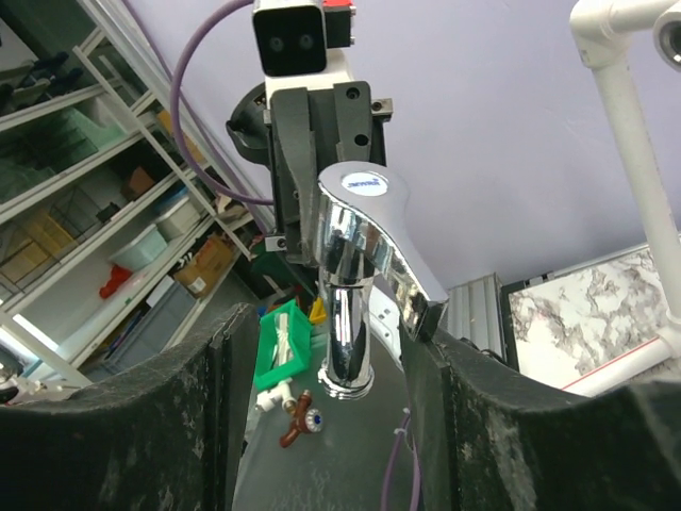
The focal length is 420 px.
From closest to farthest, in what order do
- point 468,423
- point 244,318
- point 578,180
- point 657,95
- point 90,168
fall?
1. point 468,423
2. point 244,318
3. point 657,95
4. point 578,180
5. point 90,168

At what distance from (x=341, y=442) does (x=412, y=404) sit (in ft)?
1.973

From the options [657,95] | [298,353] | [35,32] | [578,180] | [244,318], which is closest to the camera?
[244,318]

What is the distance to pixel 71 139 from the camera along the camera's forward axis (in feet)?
7.178

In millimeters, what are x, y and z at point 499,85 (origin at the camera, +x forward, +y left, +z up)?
(576, -217, 240)

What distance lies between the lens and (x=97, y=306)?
2.202 meters

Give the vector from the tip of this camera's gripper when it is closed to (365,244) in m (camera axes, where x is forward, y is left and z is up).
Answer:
(-0.028, -0.012, 0.024)

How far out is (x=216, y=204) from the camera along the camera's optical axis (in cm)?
257.5

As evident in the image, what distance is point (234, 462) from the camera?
0.117m

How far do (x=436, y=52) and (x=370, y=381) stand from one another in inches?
21.63

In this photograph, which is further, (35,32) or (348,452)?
(35,32)

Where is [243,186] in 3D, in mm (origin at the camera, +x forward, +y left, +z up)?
(752, 181, 129)

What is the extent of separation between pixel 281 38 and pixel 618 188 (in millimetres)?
584

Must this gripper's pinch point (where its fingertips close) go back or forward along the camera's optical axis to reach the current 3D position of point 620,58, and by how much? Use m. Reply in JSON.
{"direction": "forward", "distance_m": 0.166}

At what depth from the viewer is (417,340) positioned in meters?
0.110

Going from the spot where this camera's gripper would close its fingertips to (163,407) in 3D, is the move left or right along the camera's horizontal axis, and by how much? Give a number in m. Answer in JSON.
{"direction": "left", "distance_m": 0.026}

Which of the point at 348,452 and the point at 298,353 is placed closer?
the point at 348,452

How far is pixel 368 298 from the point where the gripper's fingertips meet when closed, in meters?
0.016

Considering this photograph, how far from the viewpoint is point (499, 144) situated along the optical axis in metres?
0.622

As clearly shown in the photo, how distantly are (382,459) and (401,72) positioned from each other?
555 millimetres

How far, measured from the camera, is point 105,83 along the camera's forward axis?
228.7 cm

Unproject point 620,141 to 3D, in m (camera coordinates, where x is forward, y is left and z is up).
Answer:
(0.355, -0.239, 0.101)

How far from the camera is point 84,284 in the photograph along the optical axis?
2.189m

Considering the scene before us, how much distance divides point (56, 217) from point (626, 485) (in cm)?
245.1

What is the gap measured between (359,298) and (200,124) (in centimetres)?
65.5

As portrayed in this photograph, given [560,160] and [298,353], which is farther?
[298,353]

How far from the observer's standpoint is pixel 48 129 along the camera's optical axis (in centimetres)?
211.3
